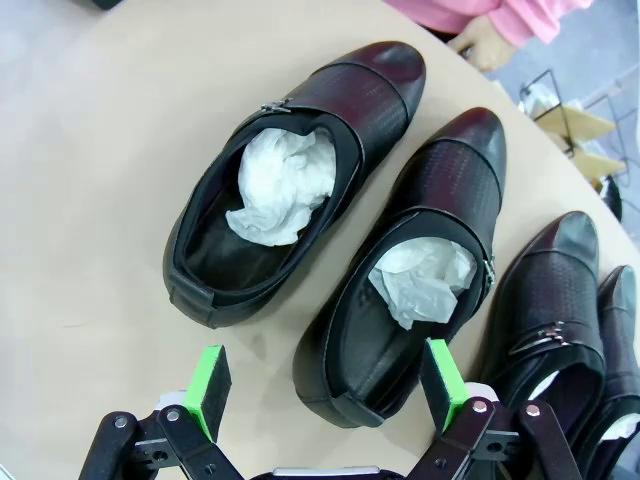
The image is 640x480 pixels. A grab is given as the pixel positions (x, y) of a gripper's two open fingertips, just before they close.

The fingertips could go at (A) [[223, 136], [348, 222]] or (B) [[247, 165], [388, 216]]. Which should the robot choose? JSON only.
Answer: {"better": "A", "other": "finger_hits_object"}

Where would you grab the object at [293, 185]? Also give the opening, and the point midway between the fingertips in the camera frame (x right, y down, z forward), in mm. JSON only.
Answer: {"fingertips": [[236, 123], [373, 177]], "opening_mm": 89, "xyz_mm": [-9, -58, 210]}

